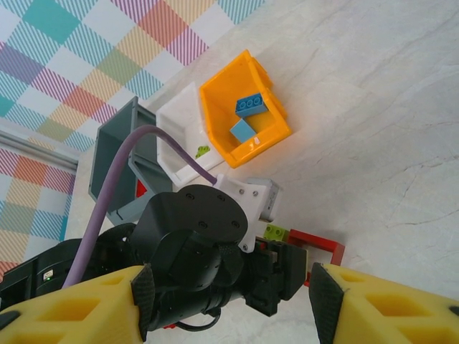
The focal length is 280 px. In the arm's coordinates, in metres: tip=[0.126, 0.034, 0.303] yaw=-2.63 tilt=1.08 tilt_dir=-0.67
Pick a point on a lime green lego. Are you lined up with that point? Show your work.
Lime green lego: at (276, 233)
Going straight down, the gripper lands at: (391, 309)
Offset right in the image ~ -0.118 m
Offset up in the image ~ 0.102 m
Image right, in the arm's axes = (cos(yaw), sin(yaw)) = (cos(-2.63), sin(-2.63)) = (-0.872, -0.490)
Image up, in the arm's axes = (-sin(yaw), cos(yaw)) = (0.490, -0.872)
Move = offset right * image right + offset up * image up = -0.118 * (-0.872, -0.490) + 0.102 * (0.490, -0.872) = (0.153, -0.031) m
Goal = tip + move = (0.126, 0.034) + (0.153, -0.031) = (0.279, 0.003) m
Length of the move = sqrt(0.153**2 + (-0.031)**2) = 0.156 m
Lined up (within 0.02 m)? 0.156 >= 0.02, so no
